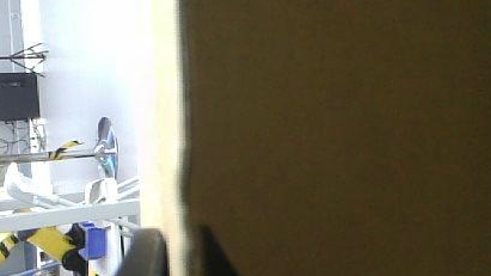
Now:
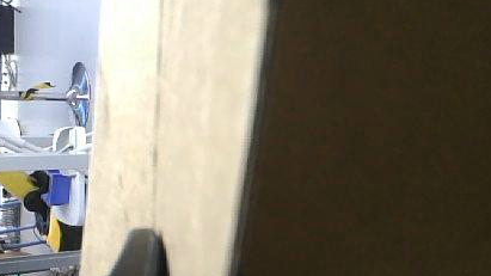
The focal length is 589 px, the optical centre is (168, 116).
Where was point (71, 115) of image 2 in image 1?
[100, 170]
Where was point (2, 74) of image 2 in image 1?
[31, 139]
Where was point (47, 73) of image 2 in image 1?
[73, 132]
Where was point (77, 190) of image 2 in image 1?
[112, 242]
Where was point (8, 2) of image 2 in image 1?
[32, 69]
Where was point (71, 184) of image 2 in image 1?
[106, 236]
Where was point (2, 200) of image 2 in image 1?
[40, 263]
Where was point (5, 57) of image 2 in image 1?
[32, 122]
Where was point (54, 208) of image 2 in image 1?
[92, 262]
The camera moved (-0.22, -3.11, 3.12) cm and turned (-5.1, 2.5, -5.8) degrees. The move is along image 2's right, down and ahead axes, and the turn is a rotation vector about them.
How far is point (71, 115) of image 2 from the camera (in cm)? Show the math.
Match in image 1: (100, 170)
Lens distortion: small
Corrected for the turn = (100, 170) rotated by (5.1, -2.5, 5.8) degrees = (72, 109)
Shift in y = 109 - 115 = -6 px, too small to triangulate
Depth by eye ≈ 384.4 cm
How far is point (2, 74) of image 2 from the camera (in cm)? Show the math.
Match in image 1: (31, 139)
Lens distortion: small
Corrected for the turn = (31, 139) rotated by (5.1, -2.5, 5.8) degrees = (4, 71)
Shift in y = 71 - 74 = -3 px, too small to triangulate
Depth by eye ≈ 541.1 cm
